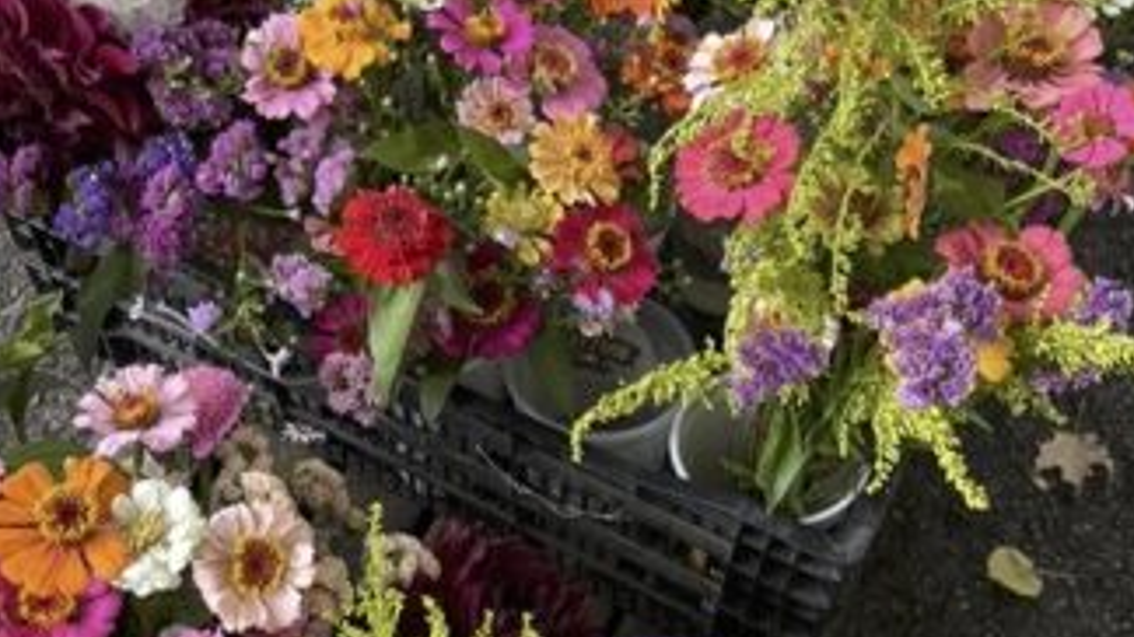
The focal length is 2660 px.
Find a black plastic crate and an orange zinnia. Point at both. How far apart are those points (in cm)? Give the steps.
Black plastic crate: at (554, 498), depth ~ 152.8 cm
Orange zinnia: at (57, 526), depth ~ 120.5 cm
Gap across the image ~ 23.6 cm
Depth gap = 152.8 - 120.5 = 32.3 cm
Straight-line distance = sqrt(gap across the image**2 + depth gap**2) = sqrt(23.6**2 + 32.3**2) = 40.0 cm
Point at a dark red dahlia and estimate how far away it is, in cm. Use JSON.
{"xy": [29, 75], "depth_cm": 140.7}
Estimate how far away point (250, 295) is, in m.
1.475
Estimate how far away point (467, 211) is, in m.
1.425
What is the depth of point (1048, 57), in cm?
136.5
